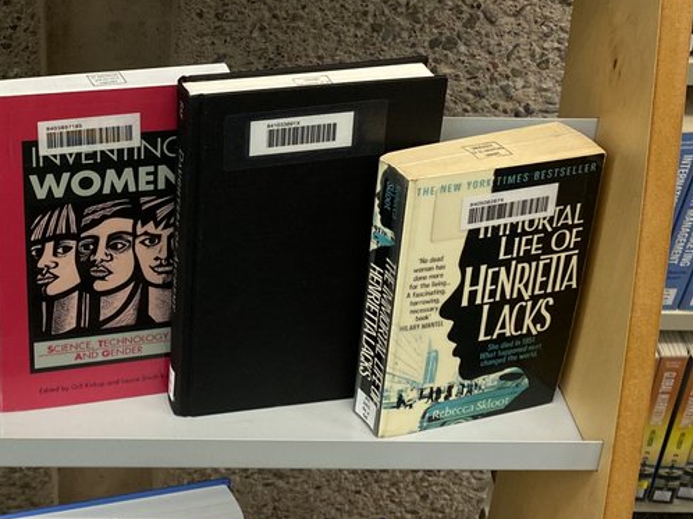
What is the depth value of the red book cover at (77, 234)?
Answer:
roughly 103.4 cm
